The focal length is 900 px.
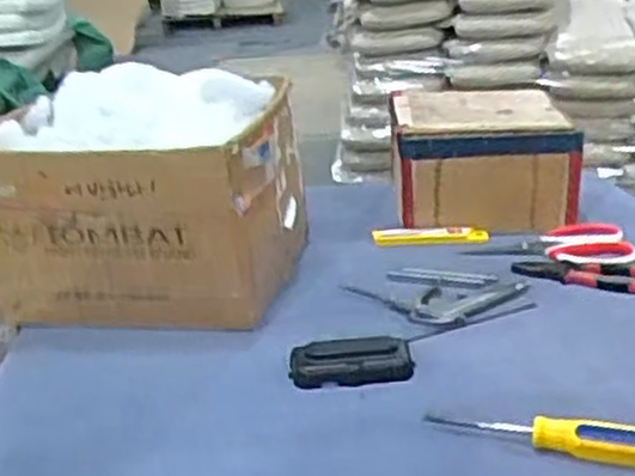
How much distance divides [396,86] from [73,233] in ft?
4.092

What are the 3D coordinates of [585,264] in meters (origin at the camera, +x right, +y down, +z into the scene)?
(0.292, 0.029, 0.997)

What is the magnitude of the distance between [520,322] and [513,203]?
265 millimetres

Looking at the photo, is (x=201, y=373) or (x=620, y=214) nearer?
(x=201, y=373)

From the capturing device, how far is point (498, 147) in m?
1.073

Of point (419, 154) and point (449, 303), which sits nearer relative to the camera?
point (449, 303)

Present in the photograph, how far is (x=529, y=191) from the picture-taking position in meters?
1.118

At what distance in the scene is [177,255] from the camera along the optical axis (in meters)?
0.877

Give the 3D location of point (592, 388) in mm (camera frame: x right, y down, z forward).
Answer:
(247, 135, 819)

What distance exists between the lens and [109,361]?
887 mm

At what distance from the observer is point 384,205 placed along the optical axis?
1246 mm

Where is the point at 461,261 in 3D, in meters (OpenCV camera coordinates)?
(0.161, 0.026, 1.017)

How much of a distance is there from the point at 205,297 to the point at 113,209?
5.07 inches

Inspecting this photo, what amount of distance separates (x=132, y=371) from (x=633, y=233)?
59.7 centimetres

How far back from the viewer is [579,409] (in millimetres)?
802

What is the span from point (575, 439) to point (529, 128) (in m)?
0.486

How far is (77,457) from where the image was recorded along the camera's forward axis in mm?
737

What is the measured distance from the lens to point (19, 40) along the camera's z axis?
8.574 feet

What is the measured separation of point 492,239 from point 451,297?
155 mm

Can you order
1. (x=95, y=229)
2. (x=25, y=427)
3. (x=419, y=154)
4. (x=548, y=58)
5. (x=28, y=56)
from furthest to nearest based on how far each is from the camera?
(x=28, y=56) > (x=548, y=58) > (x=419, y=154) > (x=95, y=229) > (x=25, y=427)

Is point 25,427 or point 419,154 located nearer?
point 25,427

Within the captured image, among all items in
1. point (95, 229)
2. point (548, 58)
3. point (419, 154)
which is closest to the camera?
point (95, 229)

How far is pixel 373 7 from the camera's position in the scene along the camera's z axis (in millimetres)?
1970
